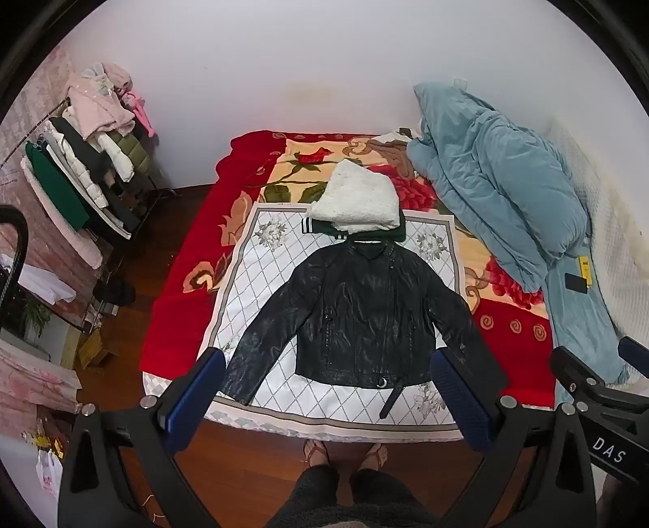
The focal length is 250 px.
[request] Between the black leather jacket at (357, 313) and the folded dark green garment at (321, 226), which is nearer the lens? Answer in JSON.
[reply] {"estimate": "black leather jacket"}
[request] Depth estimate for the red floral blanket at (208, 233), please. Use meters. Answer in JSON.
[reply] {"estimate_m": 0.903}
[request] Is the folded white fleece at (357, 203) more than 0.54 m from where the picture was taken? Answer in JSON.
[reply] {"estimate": true}
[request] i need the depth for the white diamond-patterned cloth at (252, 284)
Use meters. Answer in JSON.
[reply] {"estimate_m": 0.786}
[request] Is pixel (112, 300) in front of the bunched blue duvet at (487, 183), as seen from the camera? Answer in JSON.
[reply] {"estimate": false}
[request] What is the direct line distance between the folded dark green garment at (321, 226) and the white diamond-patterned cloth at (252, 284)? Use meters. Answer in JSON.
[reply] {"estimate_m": 0.310}
